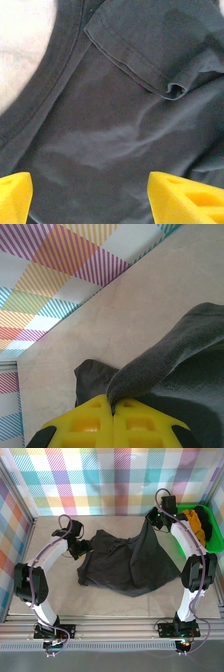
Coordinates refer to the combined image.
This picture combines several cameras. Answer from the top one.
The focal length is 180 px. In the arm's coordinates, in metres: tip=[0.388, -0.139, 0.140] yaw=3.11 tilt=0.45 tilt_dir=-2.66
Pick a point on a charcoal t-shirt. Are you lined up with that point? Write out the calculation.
Charcoal t-shirt: pixel (119, 107)
Where the gripper would land: (46, 121)
Error right in the image ≈ 0.089 m
Error up in the image ≈ 0.008 m
Image right, in the arm's axes = (cos(yaw), sin(yaw)) = (cos(3.11), sin(3.11)) = (-1.000, 0.032)
Image up, in the arm's axes = (-sin(yaw), cos(yaw)) = (-0.032, -1.000)
Move = error right × image right + error up × image up = 0.089 × (-1.000, 0.032) + 0.008 × (-0.032, -1.000) = (-0.089, -0.005) m
New position = tip + move = (0.388, -0.139) + (-0.089, -0.005) = (0.299, -0.144) m
Distance to move = √((-0.089)² + (-0.005)²) = 0.089 m
Lined up (within 0.02 m)? 0.089 ≥ 0.02, so no
